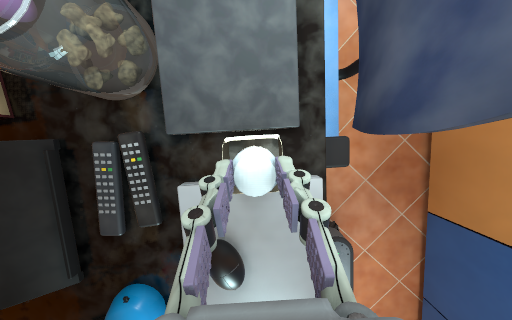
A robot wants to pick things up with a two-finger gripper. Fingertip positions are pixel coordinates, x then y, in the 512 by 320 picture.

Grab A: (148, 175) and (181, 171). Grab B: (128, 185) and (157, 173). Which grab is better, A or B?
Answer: B

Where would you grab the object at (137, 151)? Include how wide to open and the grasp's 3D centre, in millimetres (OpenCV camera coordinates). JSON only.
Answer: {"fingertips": [[126, 182], [160, 174]], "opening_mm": 72, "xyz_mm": [-225, 37, 363]}

